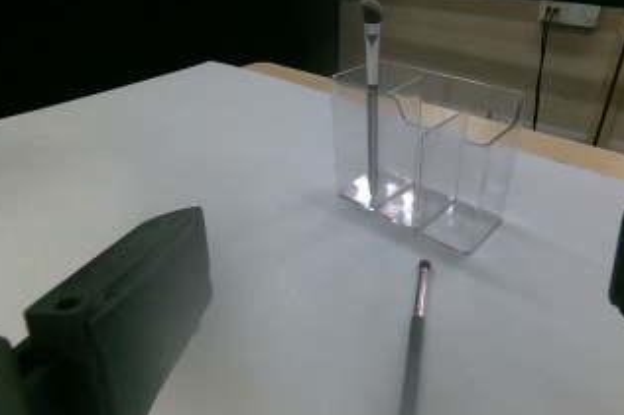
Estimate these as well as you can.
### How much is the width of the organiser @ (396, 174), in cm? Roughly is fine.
13

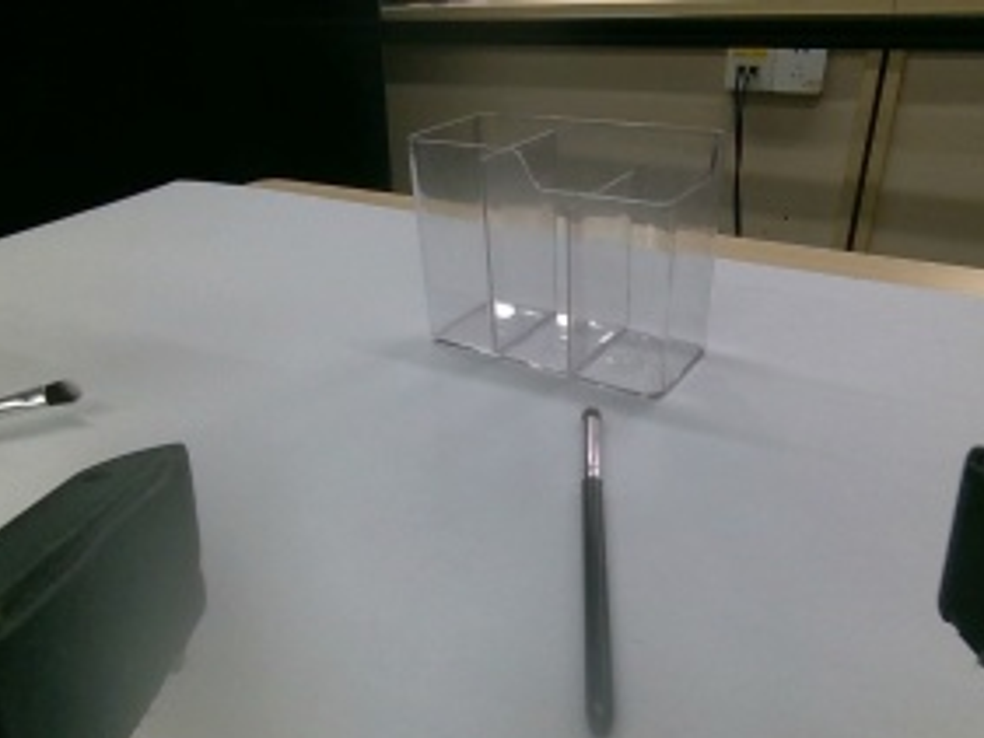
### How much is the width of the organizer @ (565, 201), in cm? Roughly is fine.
13

